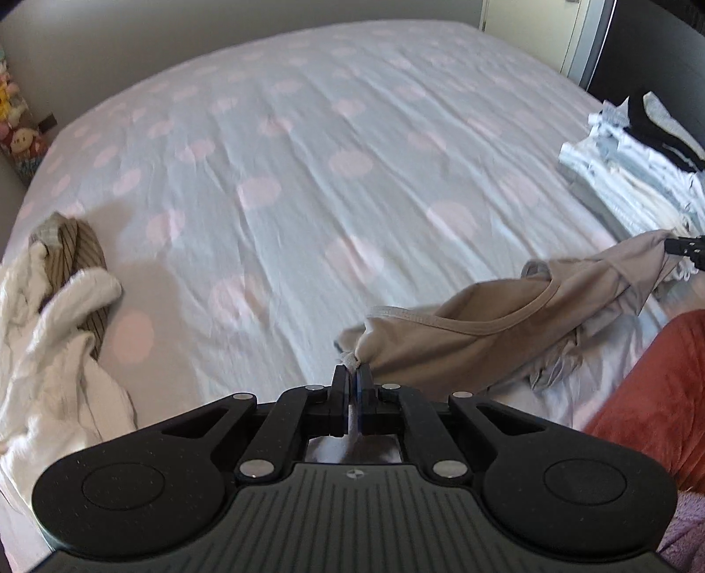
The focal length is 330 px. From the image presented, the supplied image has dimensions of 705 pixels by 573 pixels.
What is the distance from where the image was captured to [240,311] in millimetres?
346

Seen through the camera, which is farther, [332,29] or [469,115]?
[332,29]

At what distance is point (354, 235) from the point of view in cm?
39.7

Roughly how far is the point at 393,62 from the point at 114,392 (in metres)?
0.874

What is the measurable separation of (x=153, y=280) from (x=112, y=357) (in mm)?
114

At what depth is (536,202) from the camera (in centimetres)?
43.5

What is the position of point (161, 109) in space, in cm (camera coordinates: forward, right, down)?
(60.3, -46.8, -44.7)

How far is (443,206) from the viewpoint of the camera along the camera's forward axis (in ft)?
1.392

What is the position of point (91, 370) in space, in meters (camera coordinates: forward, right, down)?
(0.284, -0.306, 0.090)

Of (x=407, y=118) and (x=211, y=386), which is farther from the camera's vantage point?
(x=407, y=118)

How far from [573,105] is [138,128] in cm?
109.6

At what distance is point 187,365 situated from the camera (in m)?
0.314

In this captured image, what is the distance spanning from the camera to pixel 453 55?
2.407ft

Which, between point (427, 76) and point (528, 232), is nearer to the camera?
point (528, 232)

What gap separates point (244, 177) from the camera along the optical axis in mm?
453

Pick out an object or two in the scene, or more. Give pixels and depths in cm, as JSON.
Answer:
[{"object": "brown striped garment", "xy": [82, 255], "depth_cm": 36.7}]

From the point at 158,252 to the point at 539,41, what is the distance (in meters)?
2.382

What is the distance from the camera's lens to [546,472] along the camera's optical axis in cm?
5.0
